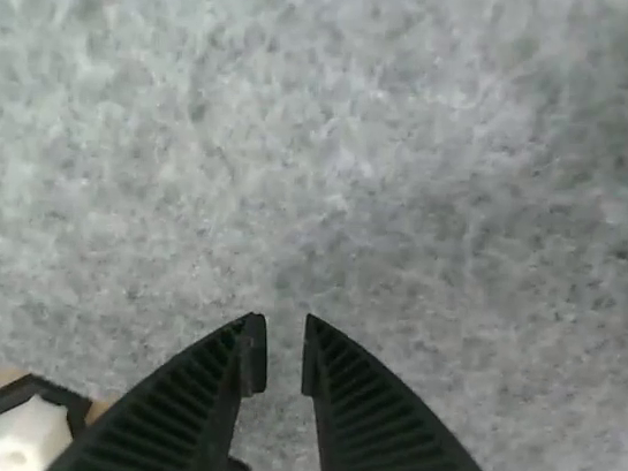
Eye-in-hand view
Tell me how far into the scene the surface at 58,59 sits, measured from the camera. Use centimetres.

Roughly 10.7 centimetres.

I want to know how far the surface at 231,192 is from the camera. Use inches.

The depth is 4.7 inches.

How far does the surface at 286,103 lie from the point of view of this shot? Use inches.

It's about 4.4 inches away.

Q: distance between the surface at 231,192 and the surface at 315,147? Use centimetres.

Roughly 2.2 centimetres in a straight line.

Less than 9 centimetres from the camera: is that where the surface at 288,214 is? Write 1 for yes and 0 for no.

0

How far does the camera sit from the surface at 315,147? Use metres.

The camera is 0.115 metres from the surface at 315,147.

